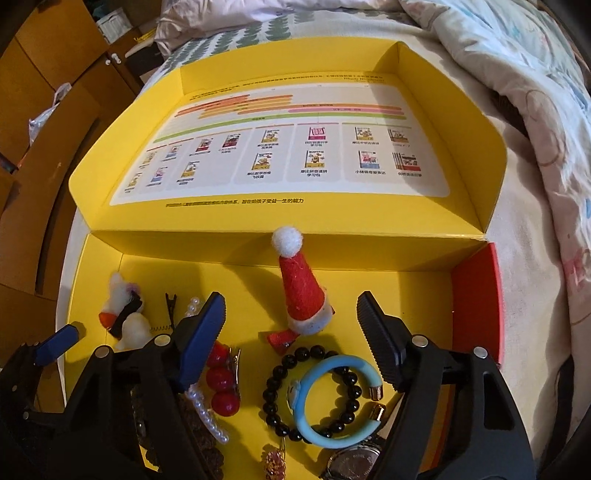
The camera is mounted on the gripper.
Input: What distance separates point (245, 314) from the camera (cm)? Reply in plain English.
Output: The range from the camera to point (245, 314) is 15.7 cm.
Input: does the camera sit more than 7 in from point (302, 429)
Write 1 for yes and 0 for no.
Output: 0
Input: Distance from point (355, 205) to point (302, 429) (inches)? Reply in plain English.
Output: The distance separating point (302, 429) and point (355, 205) is roughly 5.2 in.
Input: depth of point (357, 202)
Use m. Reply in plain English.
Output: Point (357, 202) appears at a camera distance of 0.122 m.
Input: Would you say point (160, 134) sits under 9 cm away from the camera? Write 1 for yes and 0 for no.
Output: 0
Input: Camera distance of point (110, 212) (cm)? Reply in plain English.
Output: In this image, the depth of point (110, 212) is roughly 16.4 cm.
